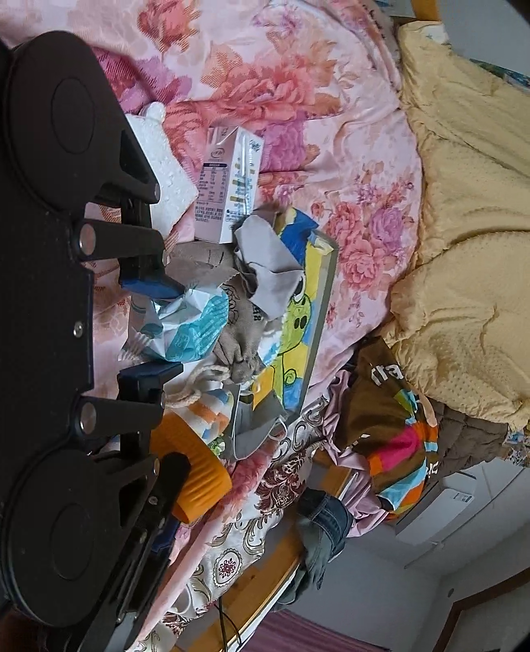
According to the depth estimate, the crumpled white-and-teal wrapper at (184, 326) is six inches from the camera.
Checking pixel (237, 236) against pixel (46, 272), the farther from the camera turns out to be pixel (237, 236).
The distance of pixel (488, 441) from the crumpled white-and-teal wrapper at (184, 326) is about forty-six inches.
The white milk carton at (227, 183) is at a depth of ten inches.
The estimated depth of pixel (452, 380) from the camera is thirty-two inches.
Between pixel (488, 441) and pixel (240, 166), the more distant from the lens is pixel (488, 441).
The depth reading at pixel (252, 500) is twenty inches.
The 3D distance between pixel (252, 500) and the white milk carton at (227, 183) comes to twenty inches.
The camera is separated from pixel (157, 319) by five inches.
